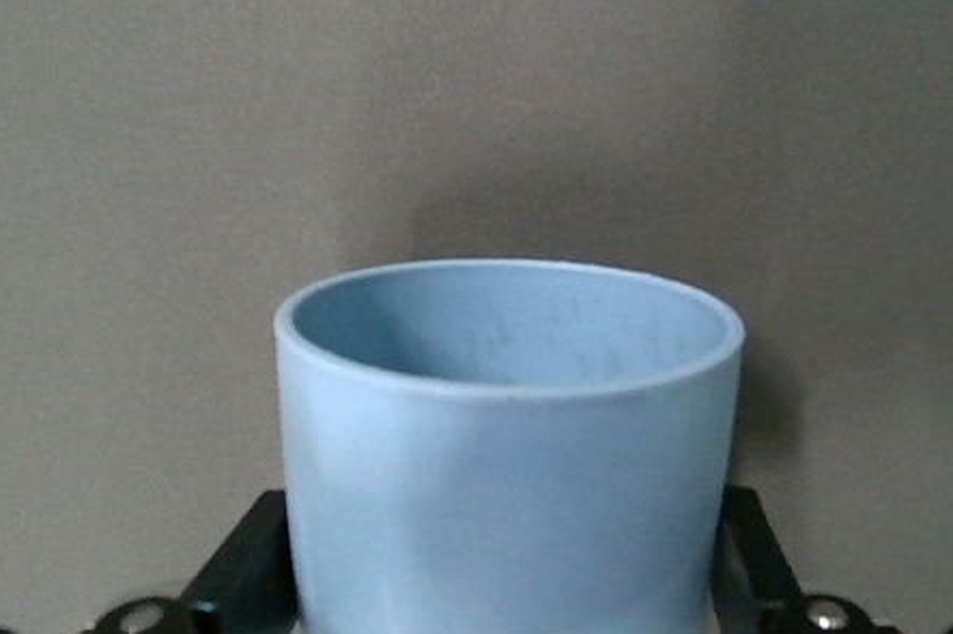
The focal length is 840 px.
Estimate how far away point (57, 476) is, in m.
0.20
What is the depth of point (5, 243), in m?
0.19
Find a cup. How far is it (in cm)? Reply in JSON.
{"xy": [510, 426], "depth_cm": 10.6}
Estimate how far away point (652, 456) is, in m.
0.11
